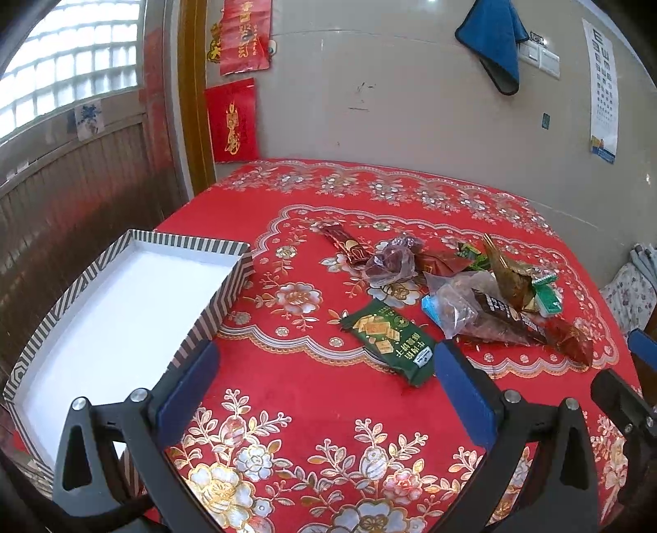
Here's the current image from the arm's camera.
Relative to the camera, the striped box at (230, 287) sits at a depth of 23.1 cm.
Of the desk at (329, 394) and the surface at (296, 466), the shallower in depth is the surface at (296, 466).
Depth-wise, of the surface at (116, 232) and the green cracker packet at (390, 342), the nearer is the green cracker packet at (390, 342).
